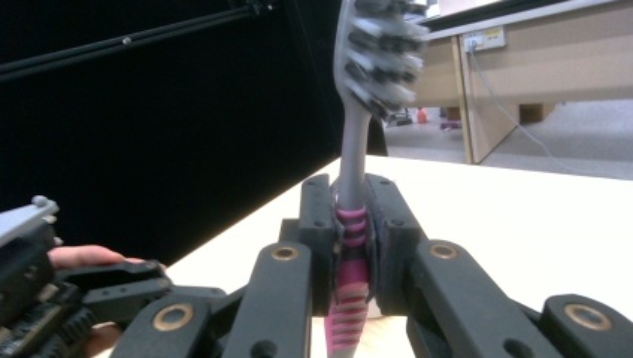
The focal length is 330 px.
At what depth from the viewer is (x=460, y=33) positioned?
1457 mm

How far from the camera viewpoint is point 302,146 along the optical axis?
159.1 cm

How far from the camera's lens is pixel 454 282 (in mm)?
63

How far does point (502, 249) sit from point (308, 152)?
1329 millimetres

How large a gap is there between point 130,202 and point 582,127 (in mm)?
2252

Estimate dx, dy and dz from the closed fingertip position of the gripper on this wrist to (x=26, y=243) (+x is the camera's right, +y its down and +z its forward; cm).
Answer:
(-17.1, 3.0, 6.8)

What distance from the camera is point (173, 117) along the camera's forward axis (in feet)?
3.926

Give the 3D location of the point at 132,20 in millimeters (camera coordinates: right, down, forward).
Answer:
(-620, -536, 1086)

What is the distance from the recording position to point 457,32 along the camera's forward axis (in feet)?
4.750

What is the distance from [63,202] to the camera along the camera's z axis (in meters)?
1.015

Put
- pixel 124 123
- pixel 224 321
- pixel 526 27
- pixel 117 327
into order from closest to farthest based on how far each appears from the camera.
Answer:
pixel 224 321 → pixel 117 327 → pixel 124 123 → pixel 526 27

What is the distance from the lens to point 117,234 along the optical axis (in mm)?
1123

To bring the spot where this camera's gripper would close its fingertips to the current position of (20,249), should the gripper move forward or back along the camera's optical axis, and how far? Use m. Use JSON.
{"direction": "forward", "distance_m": 0.064}

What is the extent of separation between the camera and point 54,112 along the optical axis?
3.211 ft

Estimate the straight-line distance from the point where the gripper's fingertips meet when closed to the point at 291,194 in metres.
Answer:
0.476

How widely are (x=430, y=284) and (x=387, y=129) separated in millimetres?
2716

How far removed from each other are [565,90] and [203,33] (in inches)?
57.76

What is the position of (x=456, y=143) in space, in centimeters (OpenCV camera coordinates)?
(89.0, -22.2, 205.5)

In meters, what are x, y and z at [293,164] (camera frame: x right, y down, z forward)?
(-0.108, -0.068, 1.570)

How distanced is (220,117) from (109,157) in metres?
0.419

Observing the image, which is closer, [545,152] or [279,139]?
[279,139]

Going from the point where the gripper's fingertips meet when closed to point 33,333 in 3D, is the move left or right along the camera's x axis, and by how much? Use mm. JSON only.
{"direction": "left", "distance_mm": 156}

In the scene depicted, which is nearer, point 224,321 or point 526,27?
point 224,321

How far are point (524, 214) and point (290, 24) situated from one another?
1318mm

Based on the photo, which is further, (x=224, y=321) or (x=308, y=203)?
(x=308, y=203)

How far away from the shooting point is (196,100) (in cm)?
124.1

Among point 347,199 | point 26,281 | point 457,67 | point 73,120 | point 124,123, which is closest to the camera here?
point 347,199
